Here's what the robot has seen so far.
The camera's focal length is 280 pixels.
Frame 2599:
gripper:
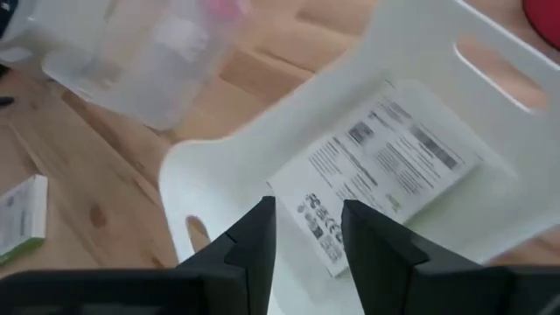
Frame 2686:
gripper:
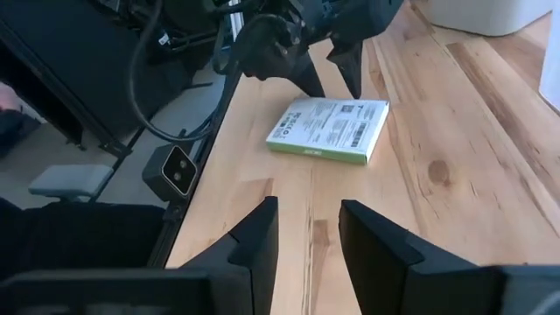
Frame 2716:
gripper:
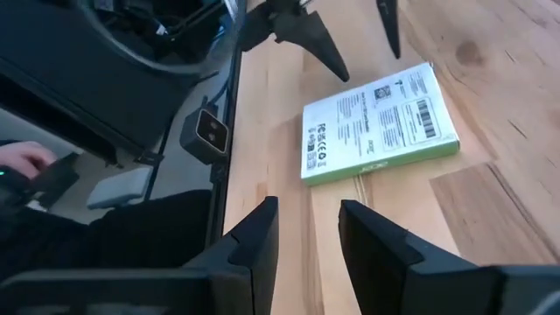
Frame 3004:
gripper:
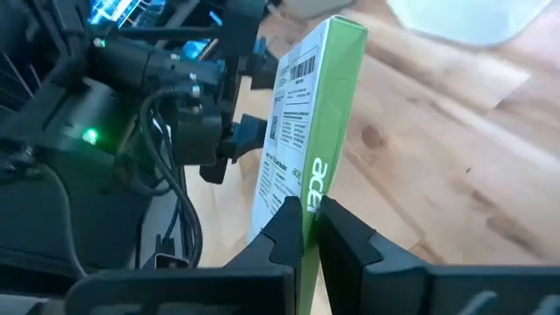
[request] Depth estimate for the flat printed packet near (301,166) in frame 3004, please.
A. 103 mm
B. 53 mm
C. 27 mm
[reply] A
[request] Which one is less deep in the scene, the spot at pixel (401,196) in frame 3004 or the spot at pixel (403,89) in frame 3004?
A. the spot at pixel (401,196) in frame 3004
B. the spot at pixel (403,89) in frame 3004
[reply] A
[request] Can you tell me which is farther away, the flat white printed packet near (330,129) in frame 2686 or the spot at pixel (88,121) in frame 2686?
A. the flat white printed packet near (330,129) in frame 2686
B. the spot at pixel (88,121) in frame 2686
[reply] B
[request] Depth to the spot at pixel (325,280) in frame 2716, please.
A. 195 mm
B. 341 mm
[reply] A
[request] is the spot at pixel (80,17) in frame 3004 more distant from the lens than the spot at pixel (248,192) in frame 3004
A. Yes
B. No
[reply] B
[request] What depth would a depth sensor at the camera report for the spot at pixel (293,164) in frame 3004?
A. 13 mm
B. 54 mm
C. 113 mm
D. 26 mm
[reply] C
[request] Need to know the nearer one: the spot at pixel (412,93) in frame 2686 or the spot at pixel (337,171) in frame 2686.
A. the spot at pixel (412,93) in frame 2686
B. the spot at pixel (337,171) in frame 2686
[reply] B
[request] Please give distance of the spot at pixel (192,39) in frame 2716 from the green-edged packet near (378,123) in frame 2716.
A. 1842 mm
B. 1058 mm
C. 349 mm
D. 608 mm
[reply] D
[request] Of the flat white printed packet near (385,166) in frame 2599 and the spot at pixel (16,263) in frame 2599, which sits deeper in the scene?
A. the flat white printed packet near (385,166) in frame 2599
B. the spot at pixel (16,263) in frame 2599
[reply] B
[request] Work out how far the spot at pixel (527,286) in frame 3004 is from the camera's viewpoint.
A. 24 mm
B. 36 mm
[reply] B
